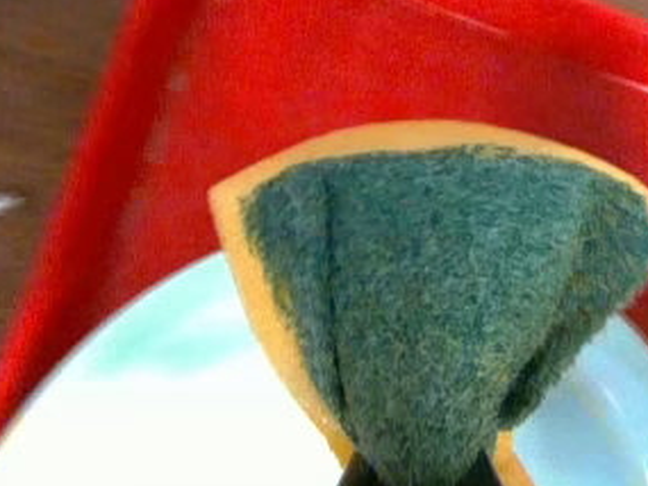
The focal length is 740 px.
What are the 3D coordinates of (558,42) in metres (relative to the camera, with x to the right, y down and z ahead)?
(0.076, -0.065, 0.229)

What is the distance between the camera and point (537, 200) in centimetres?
7.8

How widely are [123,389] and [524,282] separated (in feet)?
0.402

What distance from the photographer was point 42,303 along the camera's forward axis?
0.178 metres

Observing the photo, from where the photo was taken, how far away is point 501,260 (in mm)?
77

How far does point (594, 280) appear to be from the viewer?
0.272 feet

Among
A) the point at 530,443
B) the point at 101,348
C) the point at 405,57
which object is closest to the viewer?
the point at 101,348

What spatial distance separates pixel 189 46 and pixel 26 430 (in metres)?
0.104

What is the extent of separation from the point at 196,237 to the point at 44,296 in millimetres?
38

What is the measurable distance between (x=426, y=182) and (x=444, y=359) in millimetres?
19

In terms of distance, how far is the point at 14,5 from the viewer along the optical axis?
201 mm

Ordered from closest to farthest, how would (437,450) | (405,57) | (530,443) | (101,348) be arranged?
1. (437,450)
2. (101,348)
3. (530,443)
4. (405,57)

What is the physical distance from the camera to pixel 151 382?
0.179 m

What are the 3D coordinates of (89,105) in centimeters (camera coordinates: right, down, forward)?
(-5.9, -3.6, 19.9)

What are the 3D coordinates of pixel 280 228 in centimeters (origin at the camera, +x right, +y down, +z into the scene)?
(-0.4, -0.2, 8.3)

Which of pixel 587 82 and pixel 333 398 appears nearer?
pixel 333 398

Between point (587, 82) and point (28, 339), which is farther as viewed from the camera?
point (587, 82)

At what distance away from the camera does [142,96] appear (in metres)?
0.195

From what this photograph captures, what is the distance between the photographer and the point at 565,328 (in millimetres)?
83

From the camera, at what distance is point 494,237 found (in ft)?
0.254

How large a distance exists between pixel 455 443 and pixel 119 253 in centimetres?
13.2

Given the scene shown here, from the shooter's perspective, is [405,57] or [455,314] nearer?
[455,314]

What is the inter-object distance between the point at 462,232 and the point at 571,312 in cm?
1.7
